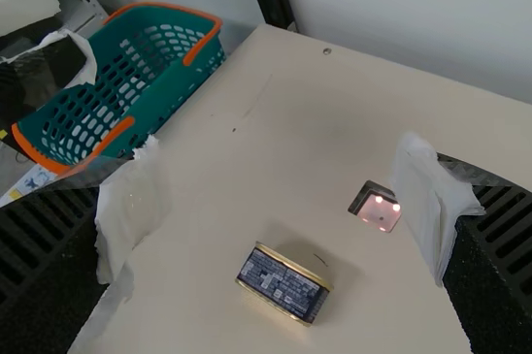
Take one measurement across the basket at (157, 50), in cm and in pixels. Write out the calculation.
Real size ~ 38.7 cm
Edges: (43, 166), (194, 10)
Size in pixels = sqrt((194 - 43)**2 + (166 - 10)**2) = 217 px
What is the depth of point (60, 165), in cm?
58.9
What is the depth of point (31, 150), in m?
0.62
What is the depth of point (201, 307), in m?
0.46
